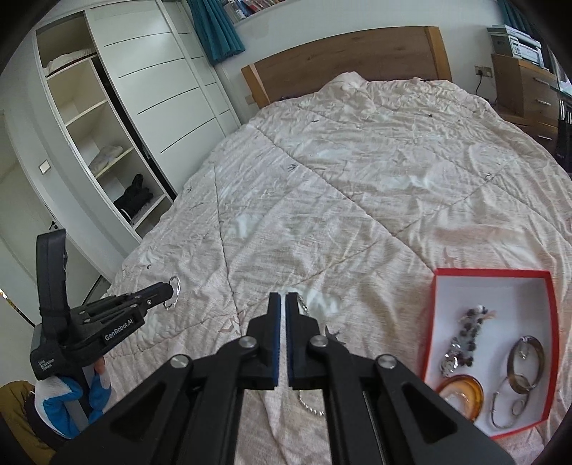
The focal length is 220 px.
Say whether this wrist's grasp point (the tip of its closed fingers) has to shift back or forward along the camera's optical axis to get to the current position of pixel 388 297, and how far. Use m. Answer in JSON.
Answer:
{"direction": "forward", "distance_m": 0.125}

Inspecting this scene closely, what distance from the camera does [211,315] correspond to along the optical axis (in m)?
0.340

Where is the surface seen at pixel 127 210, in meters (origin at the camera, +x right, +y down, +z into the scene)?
(-0.929, -0.182, 1.064)

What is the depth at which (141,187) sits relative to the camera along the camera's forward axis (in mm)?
1190

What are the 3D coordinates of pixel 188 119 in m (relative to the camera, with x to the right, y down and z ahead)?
(-0.651, -0.837, 1.247)

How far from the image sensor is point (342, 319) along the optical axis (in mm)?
263

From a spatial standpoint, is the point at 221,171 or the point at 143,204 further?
the point at 143,204

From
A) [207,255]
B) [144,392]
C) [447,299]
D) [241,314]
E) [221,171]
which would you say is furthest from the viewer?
[221,171]

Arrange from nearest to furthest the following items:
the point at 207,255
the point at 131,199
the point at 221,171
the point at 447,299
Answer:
the point at 447,299 < the point at 207,255 < the point at 221,171 < the point at 131,199

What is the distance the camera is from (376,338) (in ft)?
0.743

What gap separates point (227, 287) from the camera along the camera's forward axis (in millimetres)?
380

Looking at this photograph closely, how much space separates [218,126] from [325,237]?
1.573 metres

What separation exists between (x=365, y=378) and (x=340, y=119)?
98.2 centimetres

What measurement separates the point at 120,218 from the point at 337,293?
1081mm

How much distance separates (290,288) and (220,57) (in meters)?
1.878

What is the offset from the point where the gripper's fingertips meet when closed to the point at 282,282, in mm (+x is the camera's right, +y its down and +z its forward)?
(-2, 30, 217)

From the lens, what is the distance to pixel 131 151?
101.1cm

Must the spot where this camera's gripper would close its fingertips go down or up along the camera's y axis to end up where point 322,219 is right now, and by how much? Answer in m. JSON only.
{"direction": "up", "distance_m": 0.077}

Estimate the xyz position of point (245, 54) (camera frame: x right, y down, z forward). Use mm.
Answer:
(-303, -1521, 1291)

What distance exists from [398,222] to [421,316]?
0.172 metres

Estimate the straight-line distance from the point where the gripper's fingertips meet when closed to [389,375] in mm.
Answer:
82

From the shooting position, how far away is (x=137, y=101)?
0.875 m

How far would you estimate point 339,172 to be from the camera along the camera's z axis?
51.6cm

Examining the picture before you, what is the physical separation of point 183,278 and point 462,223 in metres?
0.553

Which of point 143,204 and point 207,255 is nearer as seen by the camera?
point 207,255

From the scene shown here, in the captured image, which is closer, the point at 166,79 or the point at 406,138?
the point at 406,138

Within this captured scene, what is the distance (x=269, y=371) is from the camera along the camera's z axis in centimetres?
6.5
